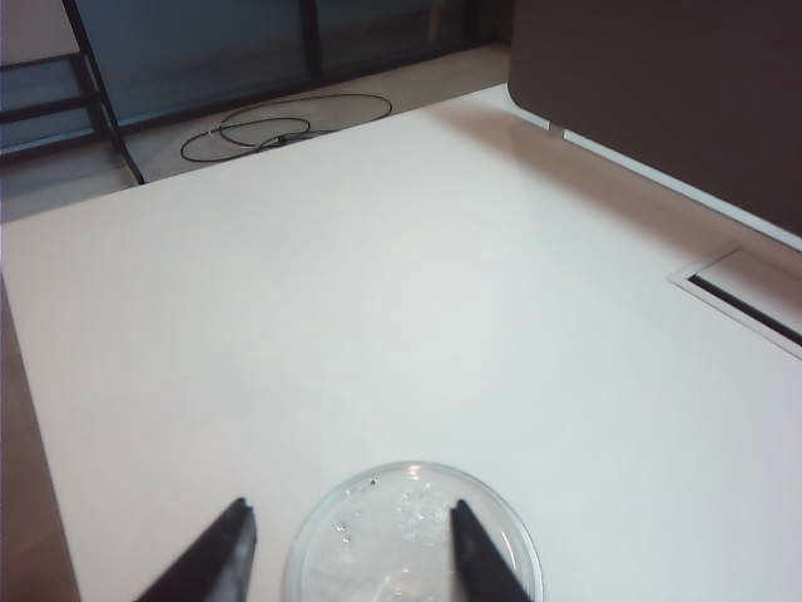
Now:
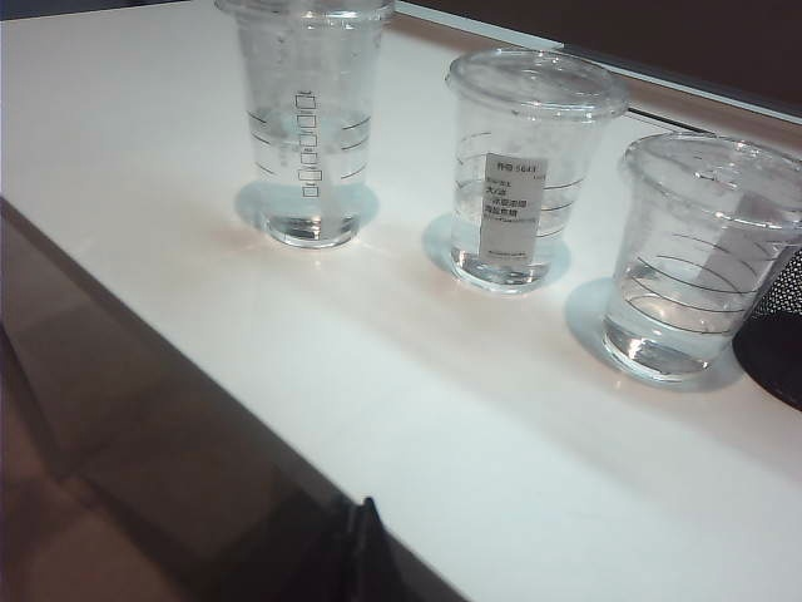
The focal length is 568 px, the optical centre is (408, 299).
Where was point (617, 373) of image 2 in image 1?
out of view
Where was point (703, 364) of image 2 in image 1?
out of view
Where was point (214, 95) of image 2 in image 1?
[337, 357]
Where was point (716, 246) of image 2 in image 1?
out of view
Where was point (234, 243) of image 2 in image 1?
out of view
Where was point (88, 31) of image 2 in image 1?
[227, 215]
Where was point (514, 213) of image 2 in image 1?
out of view
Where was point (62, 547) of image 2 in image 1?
out of view
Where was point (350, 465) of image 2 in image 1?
out of view
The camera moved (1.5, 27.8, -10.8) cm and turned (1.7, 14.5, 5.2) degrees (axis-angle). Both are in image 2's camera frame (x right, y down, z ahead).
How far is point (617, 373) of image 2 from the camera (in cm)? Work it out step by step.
Match in image 1: out of view, so can't triangulate
Depth by eye ≈ 30.6 cm
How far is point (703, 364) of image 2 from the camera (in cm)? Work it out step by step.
Match in image 1: out of view, so can't triangulate
Depth by eye ≈ 29.4 cm
